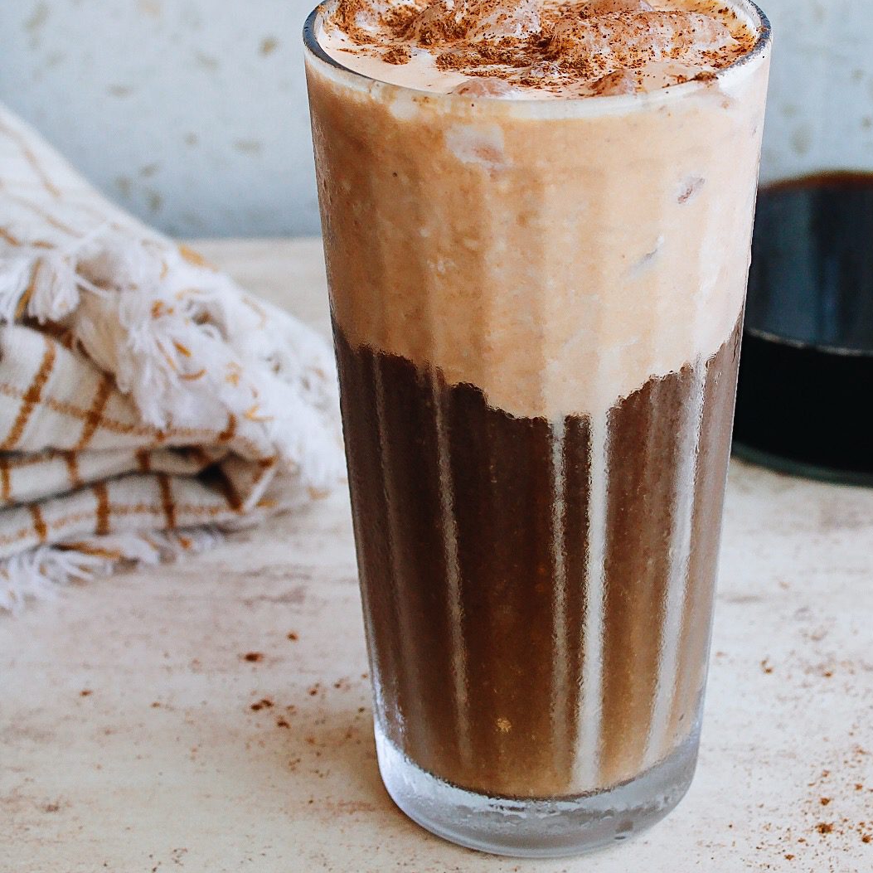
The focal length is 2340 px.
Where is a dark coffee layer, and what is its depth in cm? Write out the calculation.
Location: (536, 573)
Opposite edges: (517, 420), (562, 792)
Apparent size = sqrt((562 - 517)^2 + (792 - 420)^2) = 375 px
True size: about 7.1 cm
Distance = focal length * true size / apparent size = 2340 * 7.1 / 375 = 44.3 cm
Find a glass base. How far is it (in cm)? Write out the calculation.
Location: (535, 815)
Opposite edges: (398, 805), (675, 805)
Apparent size = 675 - 398 = 277 px
True size: about 5.4 cm
Distance = focal length * true size / apparent size = 2340 * 5.4 / 277 = 45.6 cm
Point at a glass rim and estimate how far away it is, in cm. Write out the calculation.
Location: (548, 102)
Opposite edges: (303, 45), (770, 35)
Apparent size = sqrt((770 - 303)^2 + (45 - 35)^2) = 467 px
True size: about 8.1 cm
Distance = focal length * true size / apparent size = 2340 * 8.1 / 467 = 40.6 cm
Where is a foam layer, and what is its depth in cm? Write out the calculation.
Location: (540, 220)
Opposite edges: (323, 220), (749, 216)
Apparent size = sqrt((749 - 323)^2 + (220 - 216)^2) = 426 px
True size: about 7.5 cm
Distance = focal length * true size / apparent size = 2340 * 7.5 / 426 = 41.2 cm
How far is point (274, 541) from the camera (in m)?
0.57
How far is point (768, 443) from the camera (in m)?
0.59
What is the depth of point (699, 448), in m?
0.45
